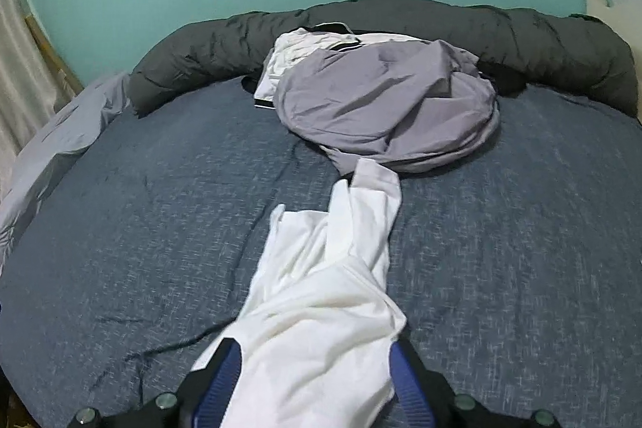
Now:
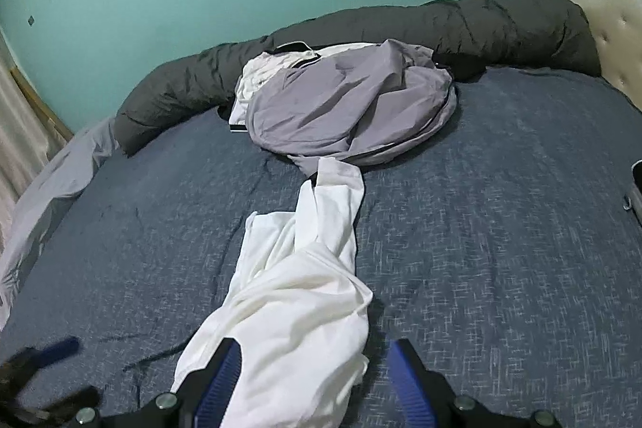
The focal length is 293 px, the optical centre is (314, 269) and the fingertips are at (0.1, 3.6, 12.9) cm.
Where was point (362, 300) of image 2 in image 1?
[394, 324]
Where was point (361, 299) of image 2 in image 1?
[393, 323]
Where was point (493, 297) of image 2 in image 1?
[514, 335]
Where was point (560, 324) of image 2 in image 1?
[569, 370]
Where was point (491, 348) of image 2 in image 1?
[506, 385]
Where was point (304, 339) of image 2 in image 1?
[336, 362]
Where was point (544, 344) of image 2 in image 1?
[552, 386]
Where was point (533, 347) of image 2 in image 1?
[542, 389]
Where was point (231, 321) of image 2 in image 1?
[262, 336]
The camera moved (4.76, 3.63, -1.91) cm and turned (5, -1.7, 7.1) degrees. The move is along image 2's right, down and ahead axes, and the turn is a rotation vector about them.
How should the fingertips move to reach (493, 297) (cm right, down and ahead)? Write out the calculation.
In image 1: (514, 335)
Lens distortion: too large to triangulate
Depth: about 26.7 cm
Right of the camera: about 18.8 cm
Down from the camera: about 3.0 cm
Offset = (right, down, depth) - fingertips = (18.8, 3.0, 26.7) - (0.1, 3.6, 12.9) = (18.7, -0.6, 13.8) cm
Between the fingers? no
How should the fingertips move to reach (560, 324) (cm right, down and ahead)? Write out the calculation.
In image 1: (569, 370)
Lens distortion: too large to triangulate
Depth: about 21.6 cm
Right of the camera: about 25.1 cm
Down from the camera: about 5.7 cm
Offset = (right, down, depth) - fingertips = (25.1, 5.7, 21.6) - (0.1, 3.6, 12.9) = (25.0, 2.1, 8.7) cm
Between the fingers? no
